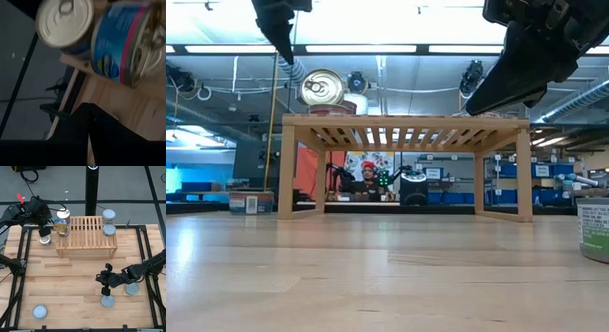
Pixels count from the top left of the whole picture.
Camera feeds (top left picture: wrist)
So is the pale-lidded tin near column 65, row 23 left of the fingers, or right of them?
Left, that's it.

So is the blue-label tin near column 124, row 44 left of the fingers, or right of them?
Right, that's it.

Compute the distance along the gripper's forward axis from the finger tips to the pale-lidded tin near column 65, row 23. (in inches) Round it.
Something like 5 inches.

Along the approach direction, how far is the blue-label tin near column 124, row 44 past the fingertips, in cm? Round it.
Around 3 centimetres to go.

